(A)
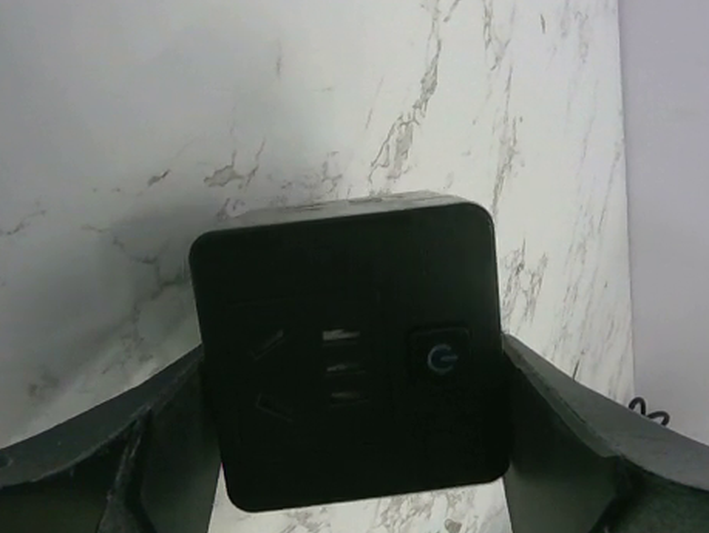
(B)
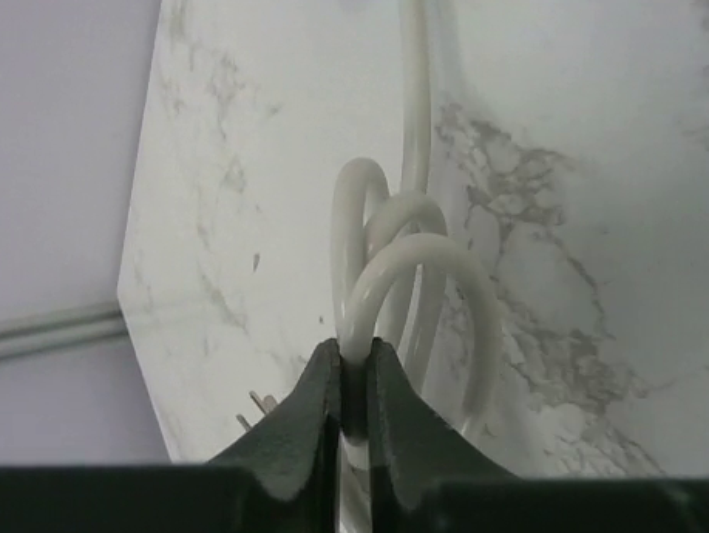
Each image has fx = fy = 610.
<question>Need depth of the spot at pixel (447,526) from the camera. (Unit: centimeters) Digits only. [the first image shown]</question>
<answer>32.6</answer>
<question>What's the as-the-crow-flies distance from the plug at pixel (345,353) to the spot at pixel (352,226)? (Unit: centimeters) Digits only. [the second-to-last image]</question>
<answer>2.6</answer>
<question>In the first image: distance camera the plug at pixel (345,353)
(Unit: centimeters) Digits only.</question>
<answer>12.6</answer>
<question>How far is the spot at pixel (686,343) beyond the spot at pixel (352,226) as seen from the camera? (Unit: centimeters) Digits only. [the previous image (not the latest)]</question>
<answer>58.0</answer>
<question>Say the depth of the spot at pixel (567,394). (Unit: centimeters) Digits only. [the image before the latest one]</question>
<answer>10.3</answer>
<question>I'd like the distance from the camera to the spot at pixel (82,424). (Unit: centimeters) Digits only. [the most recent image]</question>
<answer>54.8</answer>
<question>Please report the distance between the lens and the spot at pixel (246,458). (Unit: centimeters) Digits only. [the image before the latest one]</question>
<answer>12.8</answer>
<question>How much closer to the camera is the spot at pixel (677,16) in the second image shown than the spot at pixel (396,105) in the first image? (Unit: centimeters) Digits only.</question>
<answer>12.0</answer>
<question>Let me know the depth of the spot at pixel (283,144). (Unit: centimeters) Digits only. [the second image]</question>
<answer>25.7</answer>
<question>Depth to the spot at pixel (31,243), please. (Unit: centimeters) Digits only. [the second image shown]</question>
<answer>48.0</answer>
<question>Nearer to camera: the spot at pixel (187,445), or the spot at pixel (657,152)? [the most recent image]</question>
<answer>spot at pixel (657,152)</answer>
